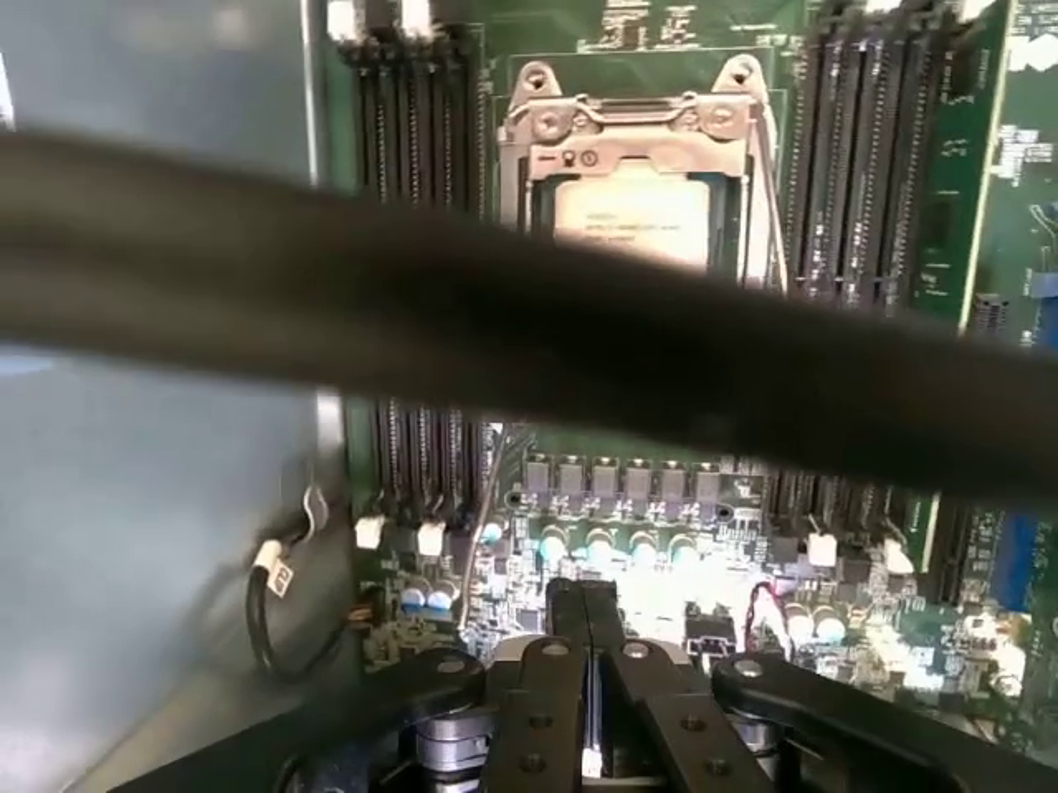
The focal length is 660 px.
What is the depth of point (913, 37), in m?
0.159
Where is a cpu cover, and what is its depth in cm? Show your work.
Pixel: (629, 118)
Edges: (500, 182), (773, 172)
Size in pixels = sqrt((773 - 500)**2 + (182 - 172)**2) = 273 px
True size ~ 7.6 cm
Depth = focal length * true size / size in pixels = 660 * 7.6 / 273 = 18.4 cm
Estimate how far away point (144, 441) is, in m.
0.135
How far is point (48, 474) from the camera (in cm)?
11.3
